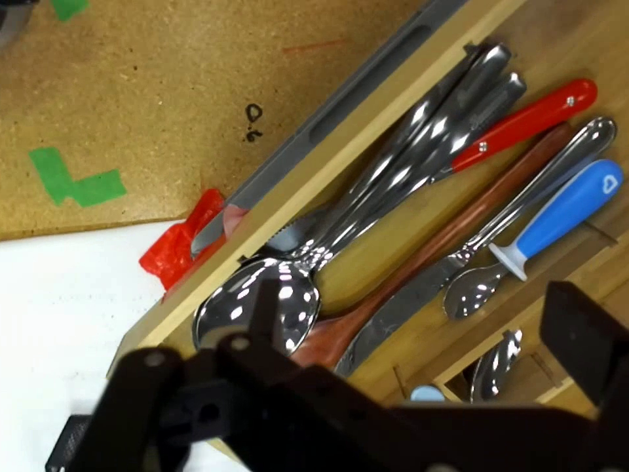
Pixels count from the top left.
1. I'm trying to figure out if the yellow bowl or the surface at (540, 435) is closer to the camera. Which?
Not visible.
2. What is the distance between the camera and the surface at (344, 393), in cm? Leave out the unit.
8.9
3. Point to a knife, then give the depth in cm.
(398, 308), 29.0 centimetres
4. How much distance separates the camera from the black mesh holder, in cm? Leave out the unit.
Not found.
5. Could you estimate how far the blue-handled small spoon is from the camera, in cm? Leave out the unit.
26.4
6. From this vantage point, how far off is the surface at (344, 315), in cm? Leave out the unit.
28.5
